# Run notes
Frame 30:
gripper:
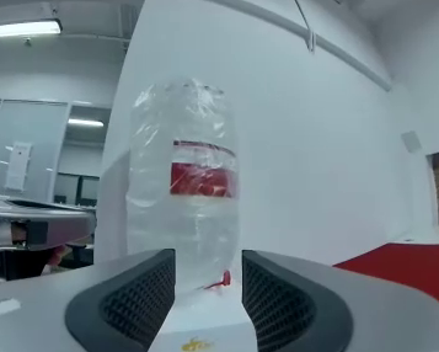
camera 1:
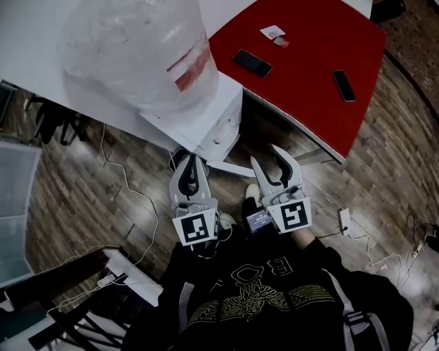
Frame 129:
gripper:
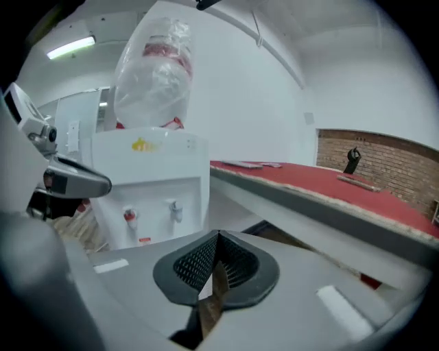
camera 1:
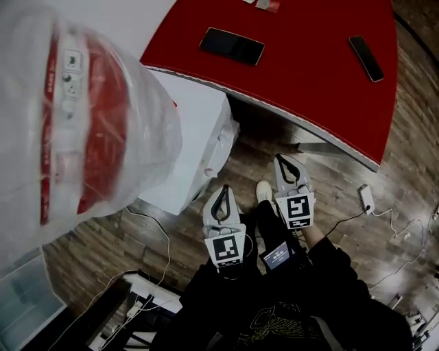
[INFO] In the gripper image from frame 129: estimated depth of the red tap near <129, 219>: 16.7 centimeters
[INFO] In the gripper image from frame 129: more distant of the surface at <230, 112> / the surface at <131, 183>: the surface at <230, 112>
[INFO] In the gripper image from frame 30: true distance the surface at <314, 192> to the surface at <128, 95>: 79.1 centimeters
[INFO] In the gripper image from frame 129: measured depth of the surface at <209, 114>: 51.0 centimeters
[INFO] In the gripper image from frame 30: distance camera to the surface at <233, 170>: 36.8 centimeters
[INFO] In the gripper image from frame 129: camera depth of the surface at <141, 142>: 16.9 centimeters
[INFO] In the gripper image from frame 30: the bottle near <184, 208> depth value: 31.3 centimeters
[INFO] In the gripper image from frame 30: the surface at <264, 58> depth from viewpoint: 73.9 centimeters
